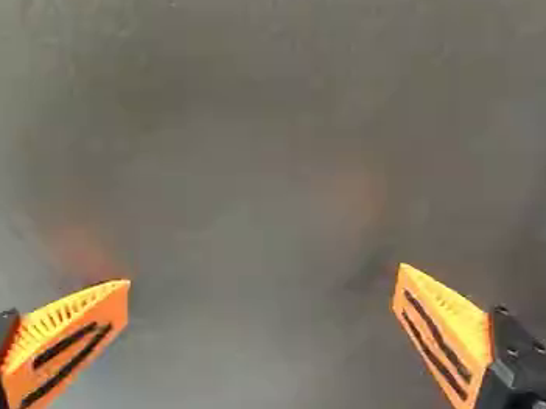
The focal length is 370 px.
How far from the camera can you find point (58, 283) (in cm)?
15.5

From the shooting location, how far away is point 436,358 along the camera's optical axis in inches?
5.96

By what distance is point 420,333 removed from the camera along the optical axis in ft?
0.541

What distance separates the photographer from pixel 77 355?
151 mm

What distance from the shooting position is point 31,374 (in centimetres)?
12.0

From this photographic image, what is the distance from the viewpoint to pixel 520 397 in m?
0.118

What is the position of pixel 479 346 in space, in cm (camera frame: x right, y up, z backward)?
(6.9, -4.7, -13.1)

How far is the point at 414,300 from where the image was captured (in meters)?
0.169

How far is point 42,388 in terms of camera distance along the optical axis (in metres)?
0.128

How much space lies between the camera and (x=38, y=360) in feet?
0.401

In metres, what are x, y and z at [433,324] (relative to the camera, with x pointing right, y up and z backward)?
(0.062, -0.047, -0.152)
